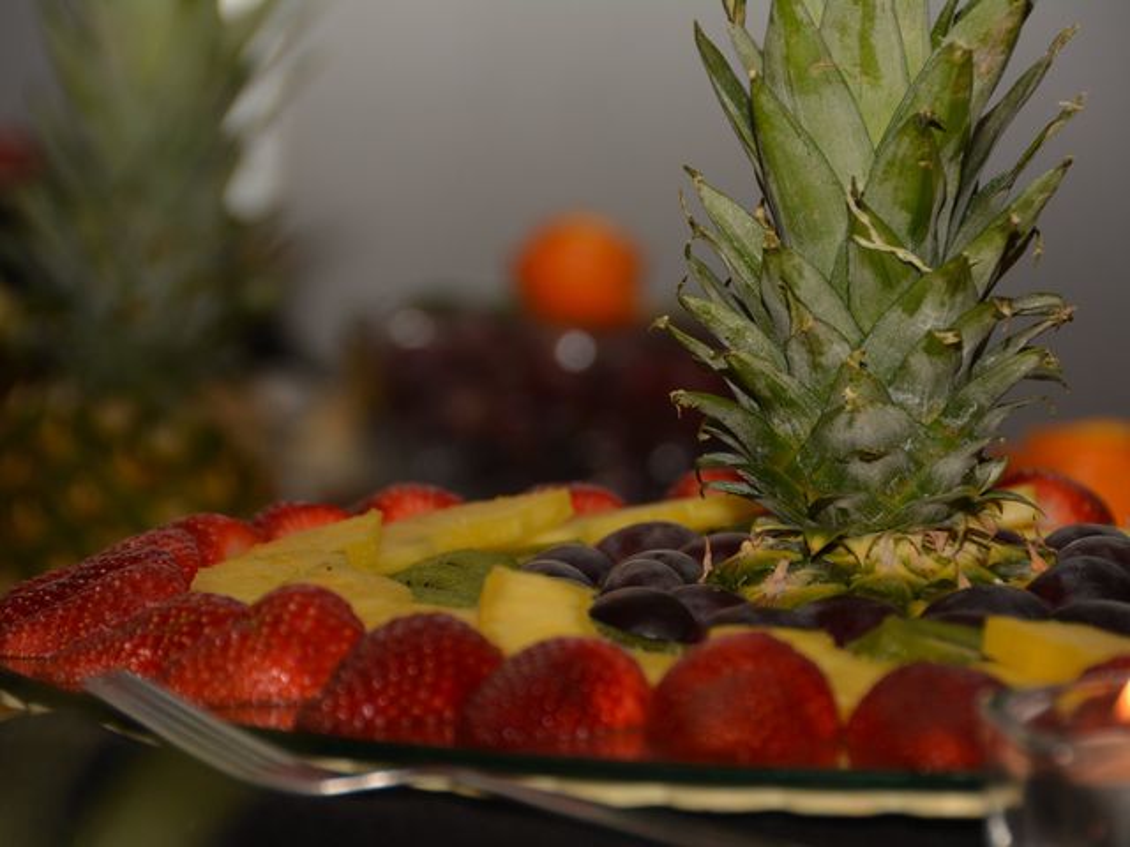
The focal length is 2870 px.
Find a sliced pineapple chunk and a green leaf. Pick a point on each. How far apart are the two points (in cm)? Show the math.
Sliced pineapple chunk: pixel (655, 512), depth ≈ 70.8 cm
Green leaf: pixel (1003, 120), depth ≈ 62.4 cm
Difference in the image plane ≈ 11.4 cm
Depth difference = 70.8 - 62.4 = 8.4 cm
Distance = sqrt(difference in the image plane^2 + depth difference^2) = sqrt(11.4^2 + 8.4^2) = 14.2 cm
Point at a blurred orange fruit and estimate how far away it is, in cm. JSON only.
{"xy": [580, 274], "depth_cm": 135.6}
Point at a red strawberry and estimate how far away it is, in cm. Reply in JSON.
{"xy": [143, 639], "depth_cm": 60.2}
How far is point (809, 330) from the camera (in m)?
0.611
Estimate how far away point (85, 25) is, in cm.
122.1
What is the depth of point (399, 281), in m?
1.856
